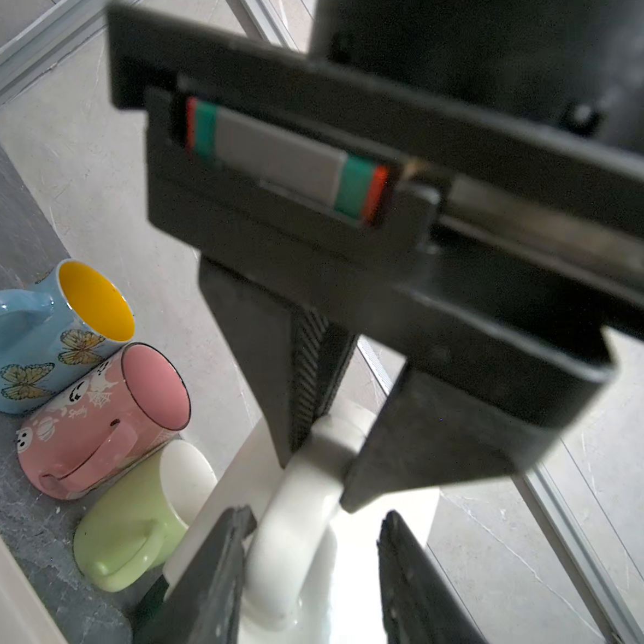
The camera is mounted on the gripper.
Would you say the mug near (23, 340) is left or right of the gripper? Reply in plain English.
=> Aligning the TCP with the mug near (23, 340) requires a shift to the left.
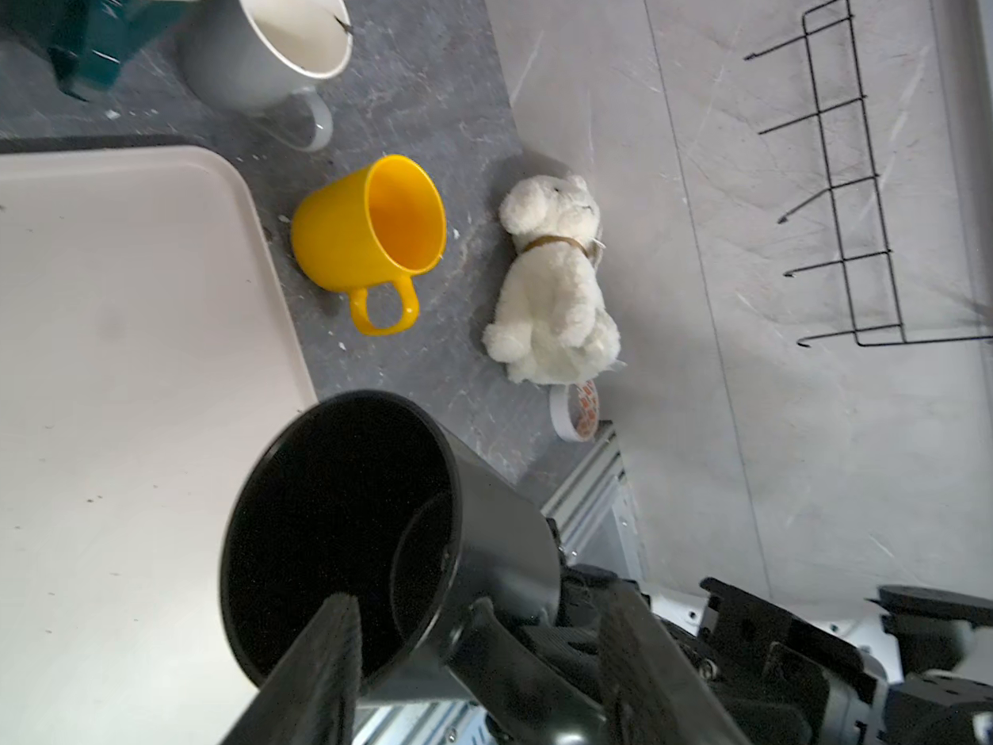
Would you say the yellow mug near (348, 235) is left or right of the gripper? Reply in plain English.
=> Aligning the TCP with the yellow mug near (348, 235) requires a shift to the left.
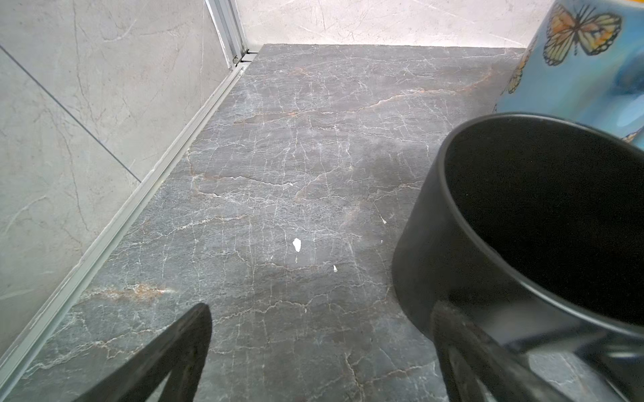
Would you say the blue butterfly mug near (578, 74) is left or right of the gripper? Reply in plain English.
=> Aligning the TCP with the blue butterfly mug near (578, 74) requires a shift to the right.
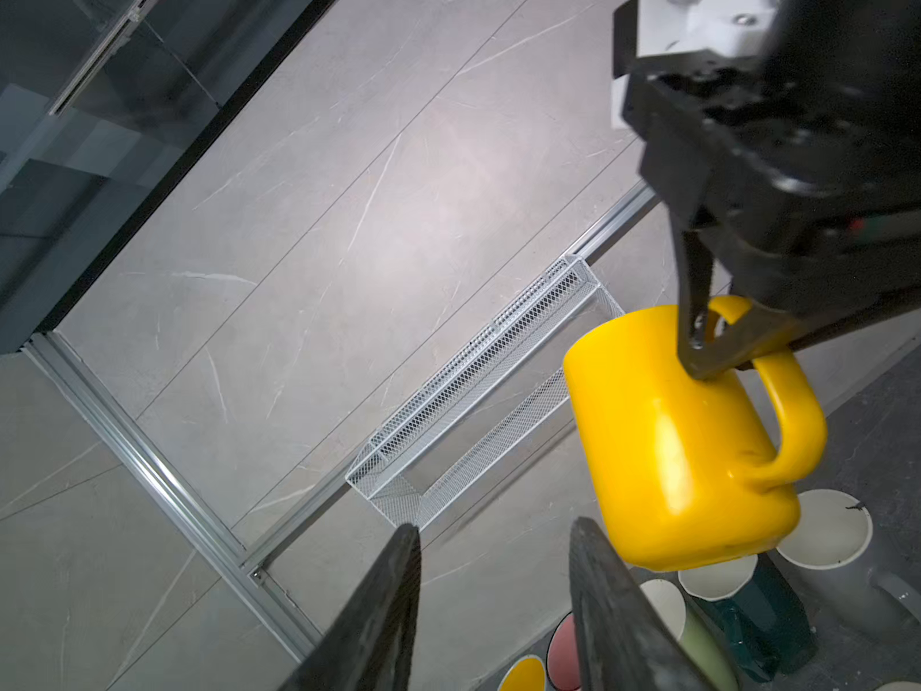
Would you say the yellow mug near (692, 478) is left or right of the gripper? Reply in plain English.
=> Aligning the TCP with the yellow mug near (692, 478) requires a shift to the right.
